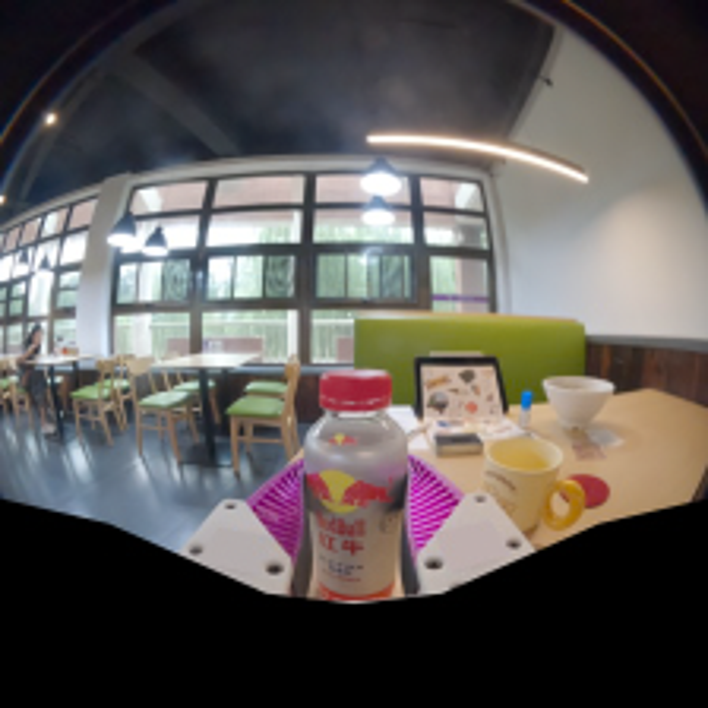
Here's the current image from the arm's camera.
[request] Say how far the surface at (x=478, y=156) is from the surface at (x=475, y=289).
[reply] 189 cm.
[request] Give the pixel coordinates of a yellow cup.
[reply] (x=529, y=485)
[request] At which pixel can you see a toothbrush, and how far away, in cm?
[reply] Not in this picture.
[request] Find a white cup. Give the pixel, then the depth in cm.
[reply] (x=579, y=402), 41 cm
